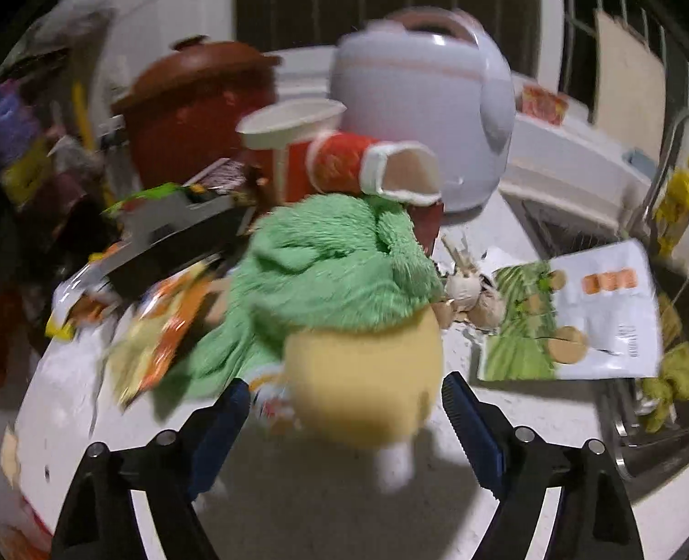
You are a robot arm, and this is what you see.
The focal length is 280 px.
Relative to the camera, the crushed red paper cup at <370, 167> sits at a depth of 14.0 cm.
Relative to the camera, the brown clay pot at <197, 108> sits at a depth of 21.6 cm.
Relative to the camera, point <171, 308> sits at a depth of 12.6 cm.
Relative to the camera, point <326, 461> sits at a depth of 12.6 cm.
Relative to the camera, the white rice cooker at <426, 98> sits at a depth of 18.5 cm.
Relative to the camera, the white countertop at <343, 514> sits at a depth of 10.4 cm.
